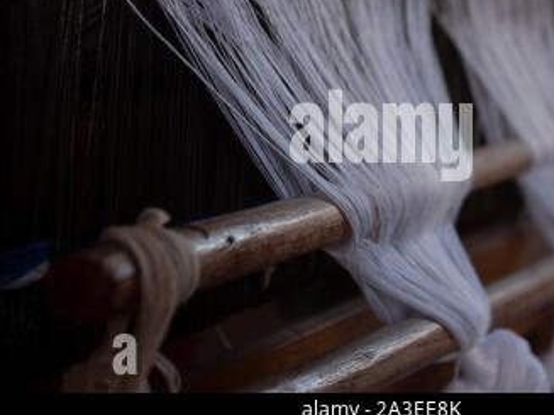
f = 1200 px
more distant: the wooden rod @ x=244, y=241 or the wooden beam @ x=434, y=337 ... The wooden beam.
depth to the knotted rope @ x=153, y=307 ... 43 cm.
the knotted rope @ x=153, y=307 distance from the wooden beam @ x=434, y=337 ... 15 cm.
